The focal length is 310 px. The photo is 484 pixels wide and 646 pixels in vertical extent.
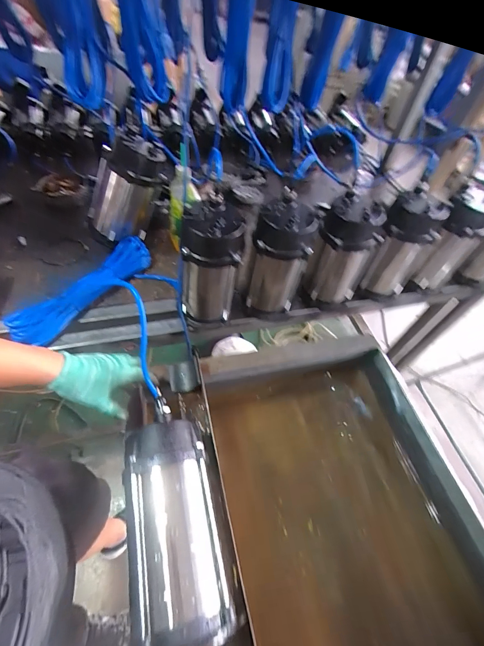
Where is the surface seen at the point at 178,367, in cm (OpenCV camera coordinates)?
(-13.0, 9.1, 62.5)

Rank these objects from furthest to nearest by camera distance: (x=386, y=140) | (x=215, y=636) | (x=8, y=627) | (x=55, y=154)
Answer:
(x=386, y=140) → (x=55, y=154) → (x=215, y=636) → (x=8, y=627)

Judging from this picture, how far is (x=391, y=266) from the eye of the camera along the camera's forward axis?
739 mm

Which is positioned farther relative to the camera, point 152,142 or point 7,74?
point 7,74

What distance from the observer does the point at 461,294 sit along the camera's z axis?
0.89 metres

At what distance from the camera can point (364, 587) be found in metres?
0.63

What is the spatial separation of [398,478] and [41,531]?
2.264 feet

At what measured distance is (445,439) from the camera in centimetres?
146.3

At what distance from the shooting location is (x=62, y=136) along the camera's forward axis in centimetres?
103.3

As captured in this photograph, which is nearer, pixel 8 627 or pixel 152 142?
pixel 8 627

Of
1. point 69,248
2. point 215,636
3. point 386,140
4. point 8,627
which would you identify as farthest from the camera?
point 386,140

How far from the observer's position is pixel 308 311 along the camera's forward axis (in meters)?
0.77

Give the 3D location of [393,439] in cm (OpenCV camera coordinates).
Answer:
(35.3, 27.2, 71.4)

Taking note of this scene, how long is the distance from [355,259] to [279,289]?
175mm

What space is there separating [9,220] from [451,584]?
1.33 meters

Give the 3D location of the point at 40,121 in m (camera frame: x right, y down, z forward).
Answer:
(-0.692, -0.694, 1.055)

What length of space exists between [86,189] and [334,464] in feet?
3.45

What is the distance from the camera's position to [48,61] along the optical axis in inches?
47.96

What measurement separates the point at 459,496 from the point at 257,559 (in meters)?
0.42

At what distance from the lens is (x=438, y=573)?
61.4cm

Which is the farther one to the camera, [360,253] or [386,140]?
[386,140]

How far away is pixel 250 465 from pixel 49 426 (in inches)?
40.66

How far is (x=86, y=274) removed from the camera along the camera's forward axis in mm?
737
